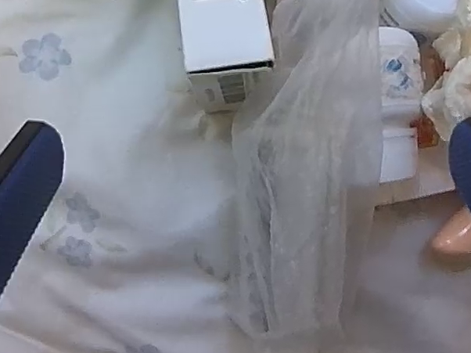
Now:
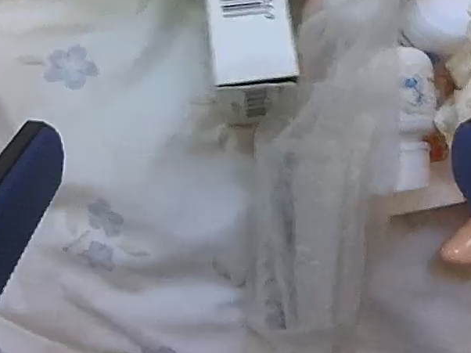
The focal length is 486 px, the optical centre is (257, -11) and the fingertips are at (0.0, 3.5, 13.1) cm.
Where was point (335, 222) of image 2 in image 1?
[315, 216]
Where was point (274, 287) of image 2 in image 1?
[255, 285]
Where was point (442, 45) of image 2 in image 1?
[429, 24]
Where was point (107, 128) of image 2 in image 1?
[82, 119]
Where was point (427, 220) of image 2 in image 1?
[418, 209]
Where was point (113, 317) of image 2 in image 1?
[94, 315]
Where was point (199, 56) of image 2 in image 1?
[174, 42]
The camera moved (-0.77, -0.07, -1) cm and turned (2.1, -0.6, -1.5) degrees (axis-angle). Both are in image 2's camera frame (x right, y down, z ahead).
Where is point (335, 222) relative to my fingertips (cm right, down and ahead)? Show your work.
Match in image 1: (315, 216)
Lens distortion: too large to triangulate
Depth by eye ≈ 16.7 cm
Right of the camera ≈ 3.0 cm
Down from the camera ≈ 8.8 cm
Offset = (right, down, depth) - fingertips = (3.0, 8.8, 16.7) - (0.0, 3.5, 13.1) = (3.0, 5.3, 3.6) cm
If I closed now, would that point be between the fingertips? no
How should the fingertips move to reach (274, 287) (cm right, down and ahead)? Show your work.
Match in image 1: (255, 285)
Lens distortion: too large to triangulate
Depth by eye ≈ 17.1 cm
Right of the camera ≈ 0.7 cm
Down from the camera ≈ 12.1 cm
Offset = (right, down, depth) - fingertips = (0.7, 12.1, 17.1) - (0.0, 3.5, 13.1) = (0.7, 8.6, 4.0) cm
If I closed now, would that point be between the fingertips? no
